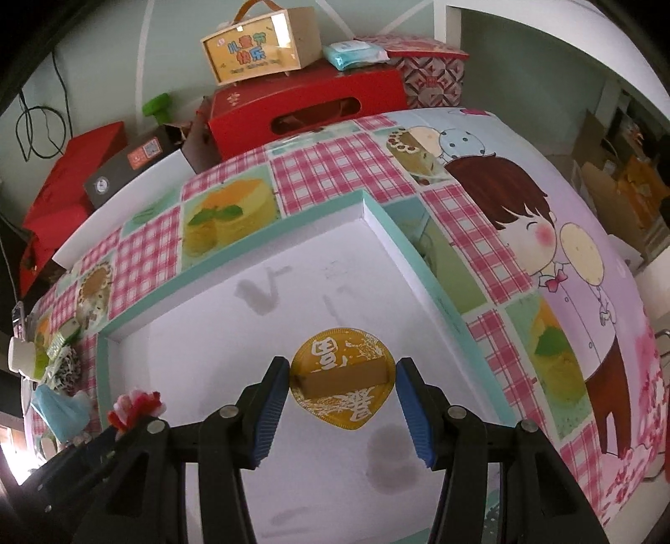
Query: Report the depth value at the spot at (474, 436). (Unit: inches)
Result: 2.4 in
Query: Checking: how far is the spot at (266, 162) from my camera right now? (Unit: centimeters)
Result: 27.2 cm
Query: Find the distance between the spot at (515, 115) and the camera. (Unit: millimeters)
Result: 661 mm
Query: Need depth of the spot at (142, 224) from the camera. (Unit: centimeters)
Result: 27.0 cm
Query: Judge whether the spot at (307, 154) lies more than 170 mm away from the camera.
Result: yes
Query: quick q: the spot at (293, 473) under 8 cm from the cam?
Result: no
